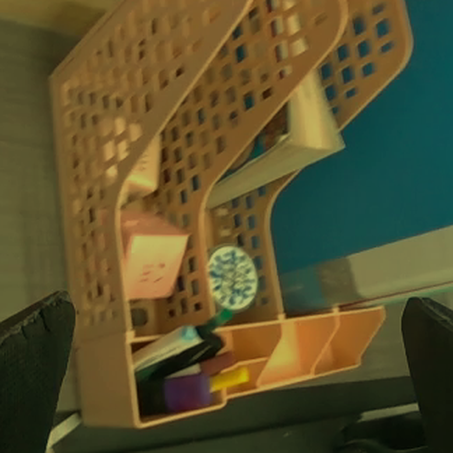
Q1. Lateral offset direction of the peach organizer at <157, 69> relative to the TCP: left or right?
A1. left

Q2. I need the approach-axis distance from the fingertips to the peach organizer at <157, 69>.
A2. about 0.252 meters

